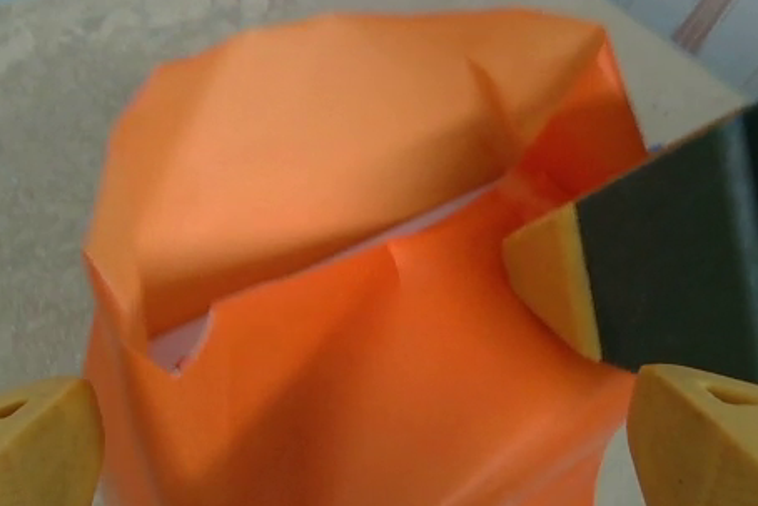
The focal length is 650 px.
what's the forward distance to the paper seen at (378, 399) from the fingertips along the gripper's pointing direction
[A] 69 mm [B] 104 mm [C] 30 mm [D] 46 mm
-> C
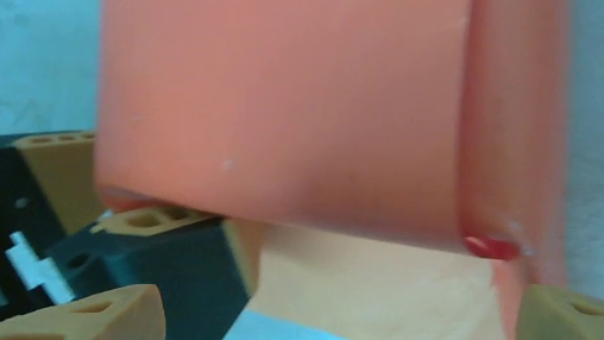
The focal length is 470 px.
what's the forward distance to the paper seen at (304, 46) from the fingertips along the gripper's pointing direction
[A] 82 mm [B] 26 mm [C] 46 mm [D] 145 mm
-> C
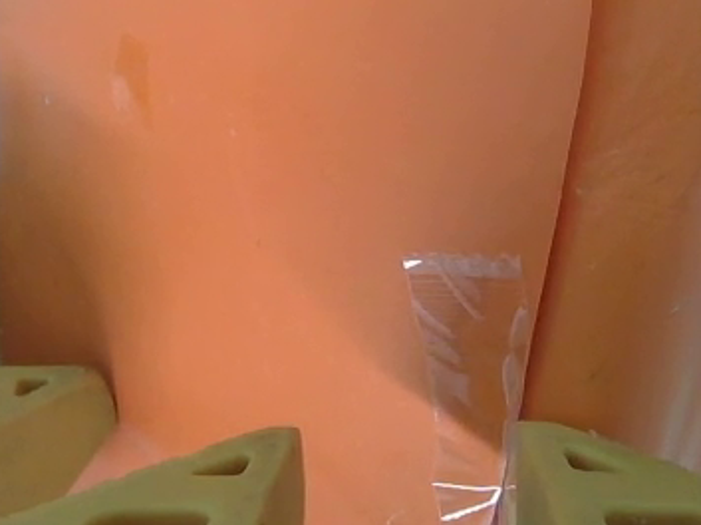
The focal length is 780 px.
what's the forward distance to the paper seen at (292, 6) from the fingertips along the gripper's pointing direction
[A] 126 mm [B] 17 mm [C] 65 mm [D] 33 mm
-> D
